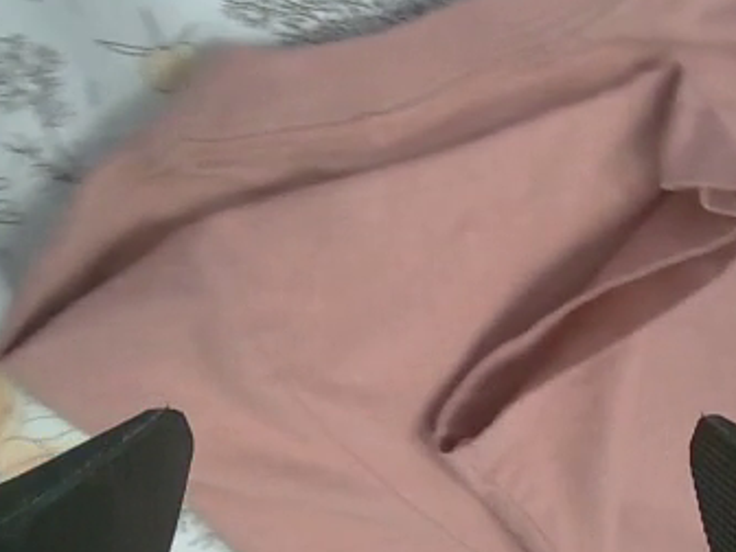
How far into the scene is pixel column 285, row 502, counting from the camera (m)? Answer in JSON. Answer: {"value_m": 0.276}
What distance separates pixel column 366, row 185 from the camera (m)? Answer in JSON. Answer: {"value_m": 0.248}
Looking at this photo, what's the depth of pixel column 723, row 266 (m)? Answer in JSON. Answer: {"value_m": 0.256}
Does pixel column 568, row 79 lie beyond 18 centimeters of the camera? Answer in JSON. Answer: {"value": true}
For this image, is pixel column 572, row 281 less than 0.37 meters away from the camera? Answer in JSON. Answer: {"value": true}
